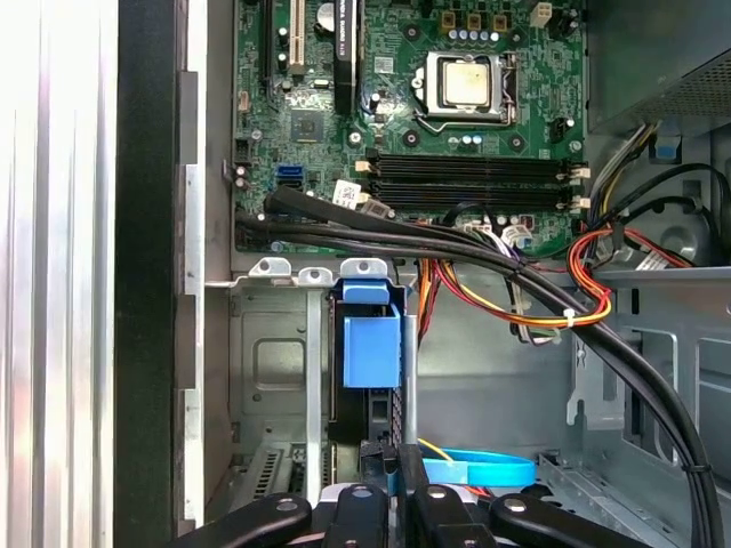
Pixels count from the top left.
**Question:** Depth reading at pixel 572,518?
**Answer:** About 9.8 centimeters.

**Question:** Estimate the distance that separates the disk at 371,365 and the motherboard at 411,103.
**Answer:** About 21.4 centimeters.

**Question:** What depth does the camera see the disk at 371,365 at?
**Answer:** About 16.6 centimeters.

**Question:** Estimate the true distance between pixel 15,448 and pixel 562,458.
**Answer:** About 38.2 centimeters.

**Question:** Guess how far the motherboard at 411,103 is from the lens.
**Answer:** About 31.1 centimeters.

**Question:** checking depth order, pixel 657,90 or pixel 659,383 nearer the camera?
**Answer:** Pixel 659,383.

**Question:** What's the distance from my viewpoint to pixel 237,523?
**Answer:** About 9.4 centimeters.

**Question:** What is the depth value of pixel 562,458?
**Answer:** About 32.9 centimeters.

